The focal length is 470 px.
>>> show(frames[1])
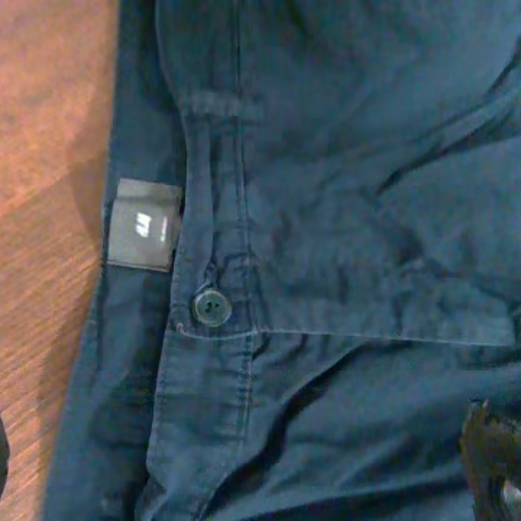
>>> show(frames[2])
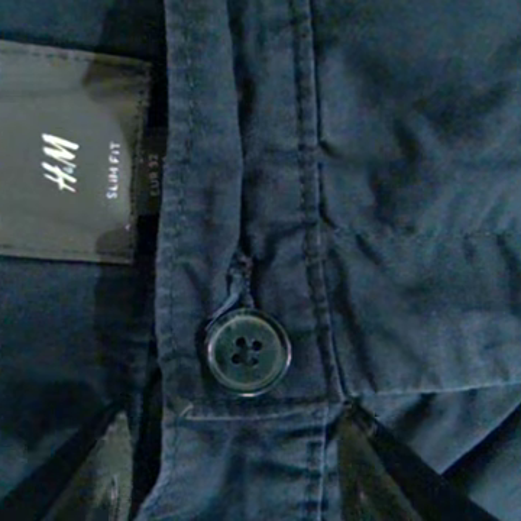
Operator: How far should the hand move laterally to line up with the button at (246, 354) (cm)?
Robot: Right by 0.3 centimeters.
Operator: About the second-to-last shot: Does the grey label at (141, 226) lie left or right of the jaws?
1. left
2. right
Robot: 1
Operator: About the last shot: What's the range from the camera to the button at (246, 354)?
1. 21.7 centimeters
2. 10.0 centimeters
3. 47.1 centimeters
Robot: 2
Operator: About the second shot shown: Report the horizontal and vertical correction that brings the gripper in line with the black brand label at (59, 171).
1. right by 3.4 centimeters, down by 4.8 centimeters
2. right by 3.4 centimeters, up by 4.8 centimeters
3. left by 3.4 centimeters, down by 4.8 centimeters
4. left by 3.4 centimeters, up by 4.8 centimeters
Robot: 4
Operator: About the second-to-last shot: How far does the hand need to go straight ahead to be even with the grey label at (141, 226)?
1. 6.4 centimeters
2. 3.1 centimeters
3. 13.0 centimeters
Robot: 3
